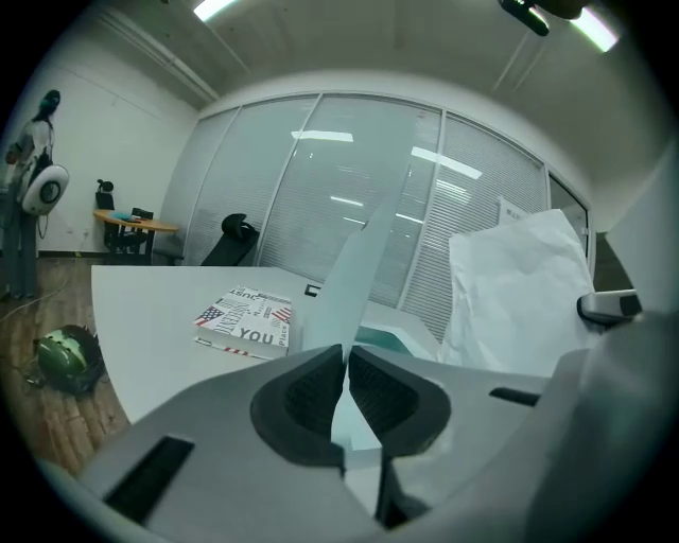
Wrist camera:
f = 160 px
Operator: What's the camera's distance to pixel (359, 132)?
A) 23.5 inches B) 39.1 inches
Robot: B
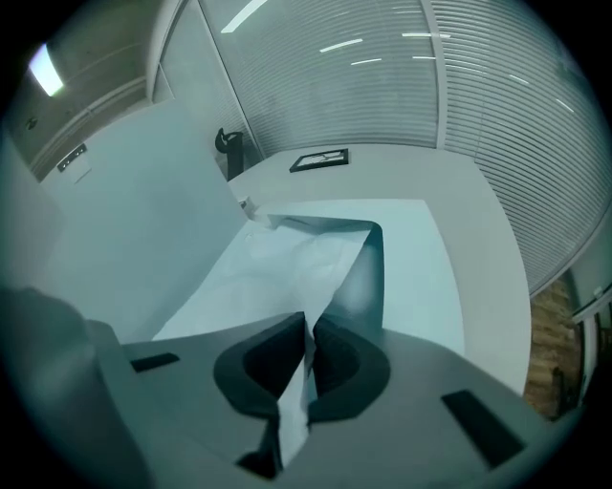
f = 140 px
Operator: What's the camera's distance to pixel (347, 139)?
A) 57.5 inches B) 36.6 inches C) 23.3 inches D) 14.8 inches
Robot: C
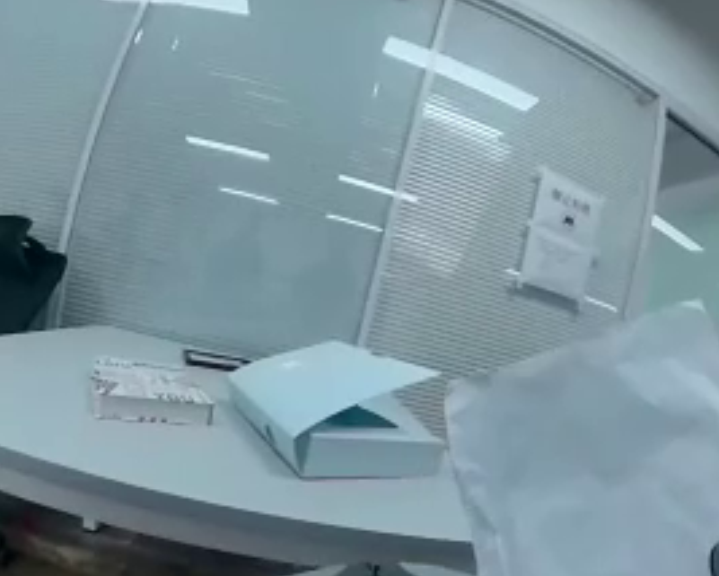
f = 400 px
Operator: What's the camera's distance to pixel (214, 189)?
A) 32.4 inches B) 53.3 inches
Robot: B
